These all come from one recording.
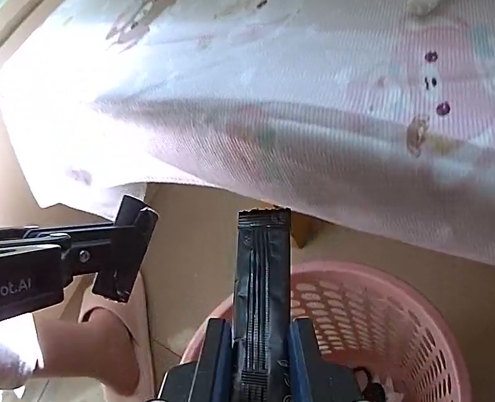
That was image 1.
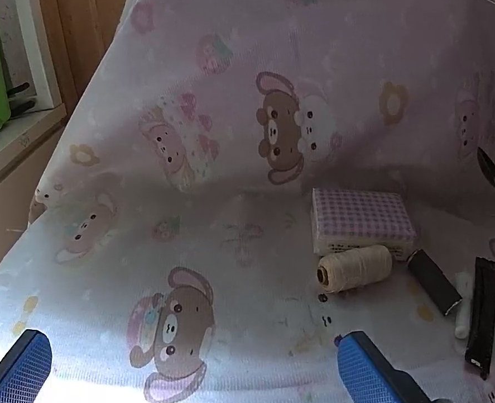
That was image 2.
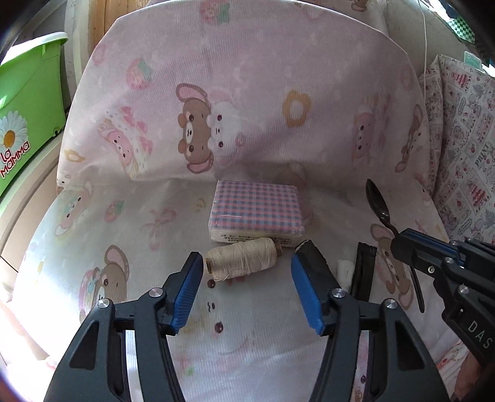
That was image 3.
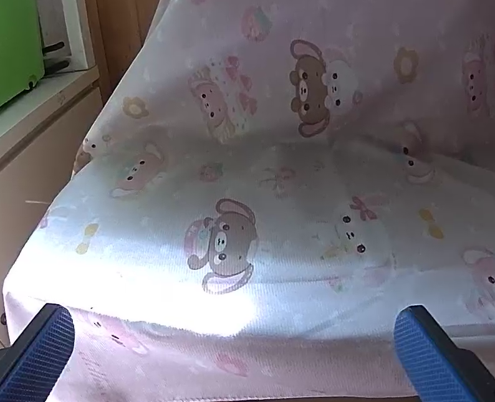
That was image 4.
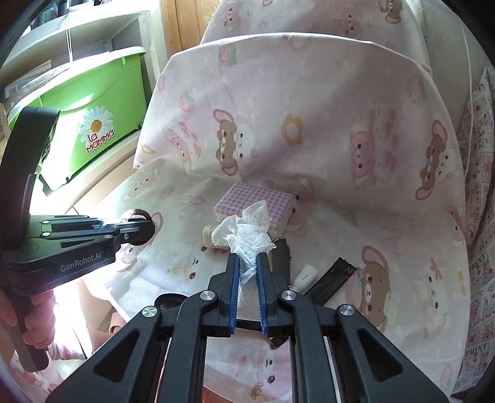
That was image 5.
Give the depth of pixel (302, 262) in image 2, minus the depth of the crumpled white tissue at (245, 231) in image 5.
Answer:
9.8 centimetres.
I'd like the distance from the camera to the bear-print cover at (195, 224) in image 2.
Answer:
27.0 centimetres.
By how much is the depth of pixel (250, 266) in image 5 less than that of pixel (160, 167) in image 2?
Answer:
18.6 centimetres.
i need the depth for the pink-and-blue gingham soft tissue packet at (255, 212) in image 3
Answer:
14.6 centimetres.
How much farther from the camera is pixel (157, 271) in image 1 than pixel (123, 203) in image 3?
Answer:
51.0 centimetres.
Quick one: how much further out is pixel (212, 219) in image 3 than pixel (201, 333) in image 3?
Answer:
3.7 centimetres.
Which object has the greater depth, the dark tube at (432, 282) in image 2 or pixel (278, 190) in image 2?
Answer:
Pixel (278, 190) in image 2.
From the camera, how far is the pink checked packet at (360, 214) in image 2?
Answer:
23.4 centimetres.
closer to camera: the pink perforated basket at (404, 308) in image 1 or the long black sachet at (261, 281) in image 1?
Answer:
The long black sachet.
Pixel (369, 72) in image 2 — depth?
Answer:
23.8 centimetres.
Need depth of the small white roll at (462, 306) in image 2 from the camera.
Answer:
18.7 centimetres.
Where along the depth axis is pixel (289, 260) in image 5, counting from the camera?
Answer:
17.7 centimetres.
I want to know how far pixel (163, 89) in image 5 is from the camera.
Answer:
21.3 centimetres.
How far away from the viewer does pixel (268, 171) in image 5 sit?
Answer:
23.5 centimetres.
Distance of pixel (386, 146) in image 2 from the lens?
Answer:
26.7 centimetres.
